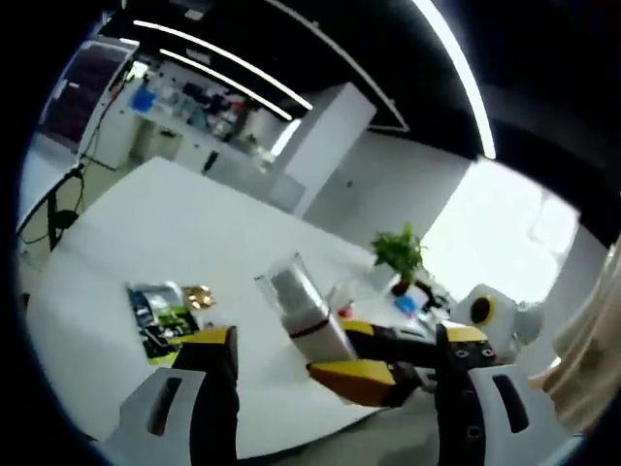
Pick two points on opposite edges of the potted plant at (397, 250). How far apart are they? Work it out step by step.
Physical size: about 31.6 cm
Edges: (386, 232), (414, 279)
Apparent size = sqrt((414 - 386)^2 + (279 - 232)^2) = 55 px
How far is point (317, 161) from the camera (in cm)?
282.4
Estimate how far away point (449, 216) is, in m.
2.21
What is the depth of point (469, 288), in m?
1.84
